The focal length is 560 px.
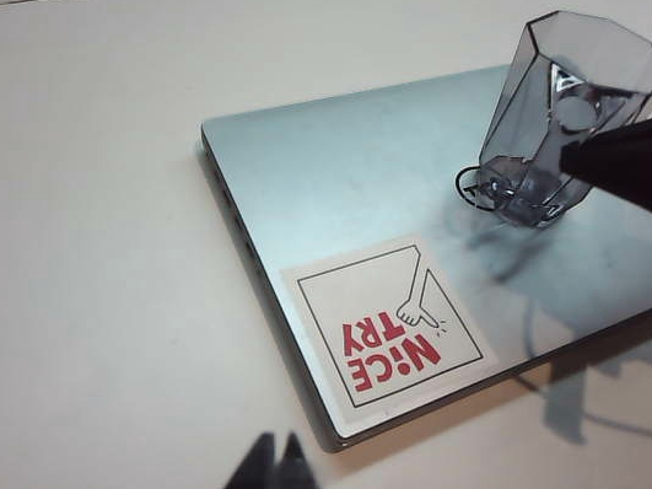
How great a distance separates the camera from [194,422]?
10.87 inches

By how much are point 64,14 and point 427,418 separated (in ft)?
1.376

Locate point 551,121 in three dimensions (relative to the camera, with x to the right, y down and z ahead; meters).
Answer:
(0.116, -0.063, 0.283)

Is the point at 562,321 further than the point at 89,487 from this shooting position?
Yes

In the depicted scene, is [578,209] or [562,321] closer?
[562,321]

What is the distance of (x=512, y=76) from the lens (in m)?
0.298

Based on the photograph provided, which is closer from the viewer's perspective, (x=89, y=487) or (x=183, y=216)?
(x=89, y=487)

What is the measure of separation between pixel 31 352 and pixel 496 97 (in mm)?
360

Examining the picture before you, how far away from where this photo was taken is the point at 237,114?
1.251 feet

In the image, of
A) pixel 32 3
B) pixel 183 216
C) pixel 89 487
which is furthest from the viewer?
pixel 32 3

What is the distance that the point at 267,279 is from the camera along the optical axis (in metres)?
0.310

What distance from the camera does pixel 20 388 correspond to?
0.902ft

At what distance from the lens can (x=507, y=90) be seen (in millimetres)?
303

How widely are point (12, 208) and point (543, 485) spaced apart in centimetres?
33.1

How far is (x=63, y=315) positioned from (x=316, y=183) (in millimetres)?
162

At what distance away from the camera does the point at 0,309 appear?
0.298m

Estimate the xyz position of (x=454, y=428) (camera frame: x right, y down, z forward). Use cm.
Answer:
(6.7, 9.5, 29.1)

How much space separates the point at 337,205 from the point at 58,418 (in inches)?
7.33

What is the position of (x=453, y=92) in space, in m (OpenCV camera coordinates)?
(0.099, -0.118, 0.429)

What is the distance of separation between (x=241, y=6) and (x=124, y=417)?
37.1cm

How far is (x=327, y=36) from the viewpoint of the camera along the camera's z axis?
0.487 m

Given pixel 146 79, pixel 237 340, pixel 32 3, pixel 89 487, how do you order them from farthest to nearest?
1. pixel 32 3
2. pixel 146 79
3. pixel 237 340
4. pixel 89 487

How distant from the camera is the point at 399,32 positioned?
50.6 centimetres
